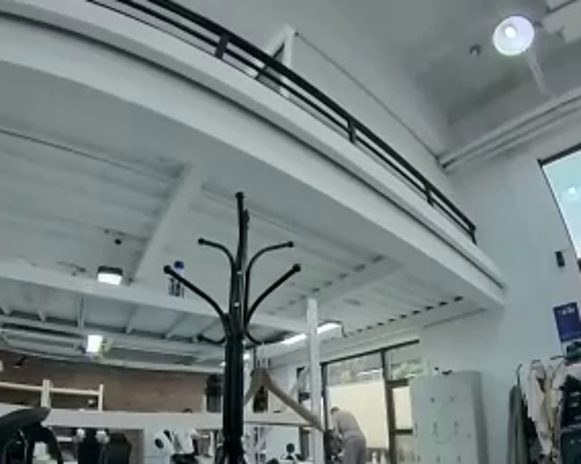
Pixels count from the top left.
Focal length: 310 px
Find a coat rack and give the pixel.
[238, 350]

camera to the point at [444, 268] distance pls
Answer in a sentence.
The point at [444, 268] has a depth from the camera of 2.50 metres.

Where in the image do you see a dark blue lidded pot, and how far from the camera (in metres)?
I can't find the dark blue lidded pot in this picture.

